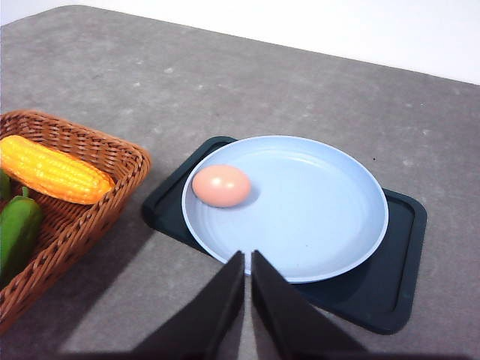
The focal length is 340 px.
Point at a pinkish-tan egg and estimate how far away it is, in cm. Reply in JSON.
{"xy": [220, 185], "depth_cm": 32.9}
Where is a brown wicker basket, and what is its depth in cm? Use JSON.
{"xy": [113, 202], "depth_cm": 28.5}
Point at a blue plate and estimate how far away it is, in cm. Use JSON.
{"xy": [315, 210], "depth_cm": 35.2}
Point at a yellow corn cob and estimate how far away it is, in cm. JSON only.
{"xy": [52, 171], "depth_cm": 32.1}
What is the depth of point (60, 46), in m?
0.66
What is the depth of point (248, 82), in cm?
57.5
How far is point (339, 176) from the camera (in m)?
0.38
